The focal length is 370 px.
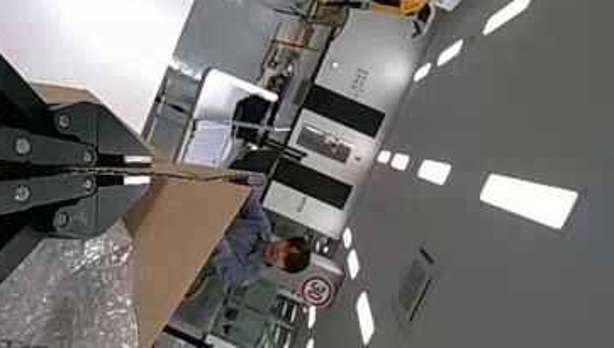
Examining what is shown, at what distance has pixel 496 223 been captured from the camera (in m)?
3.218

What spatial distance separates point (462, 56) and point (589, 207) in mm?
4926

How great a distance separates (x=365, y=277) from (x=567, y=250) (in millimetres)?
4472

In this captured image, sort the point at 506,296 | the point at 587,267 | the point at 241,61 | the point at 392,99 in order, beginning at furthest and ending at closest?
1. the point at 392,99
2. the point at 241,61
3. the point at 506,296
4. the point at 587,267

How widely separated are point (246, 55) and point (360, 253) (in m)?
5.278

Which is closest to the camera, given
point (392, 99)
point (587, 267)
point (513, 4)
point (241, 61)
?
point (587, 267)

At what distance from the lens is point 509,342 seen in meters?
2.449

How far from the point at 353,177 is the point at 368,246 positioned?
3658 millimetres

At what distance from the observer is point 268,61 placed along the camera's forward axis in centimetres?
450.1

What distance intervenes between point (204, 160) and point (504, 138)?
11.241 ft

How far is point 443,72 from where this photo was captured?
24.253ft

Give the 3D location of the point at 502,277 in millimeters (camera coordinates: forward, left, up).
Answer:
(2800, -1474, -782)

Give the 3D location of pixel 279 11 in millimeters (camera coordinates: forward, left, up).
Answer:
(3981, 311, 1786)

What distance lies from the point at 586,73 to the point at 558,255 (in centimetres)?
153.2

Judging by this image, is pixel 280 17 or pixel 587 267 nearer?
pixel 587 267

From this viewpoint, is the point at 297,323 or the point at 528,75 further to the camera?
the point at 297,323

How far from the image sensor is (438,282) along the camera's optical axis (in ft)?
12.445

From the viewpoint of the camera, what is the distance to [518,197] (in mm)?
2992

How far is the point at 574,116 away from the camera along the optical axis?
2.810 meters

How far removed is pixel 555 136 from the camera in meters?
2.932

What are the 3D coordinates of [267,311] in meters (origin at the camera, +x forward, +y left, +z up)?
(11.147, 1.225, -4.180)

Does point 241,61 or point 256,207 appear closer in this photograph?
point 256,207

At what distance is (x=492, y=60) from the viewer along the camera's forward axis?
500.4 cm
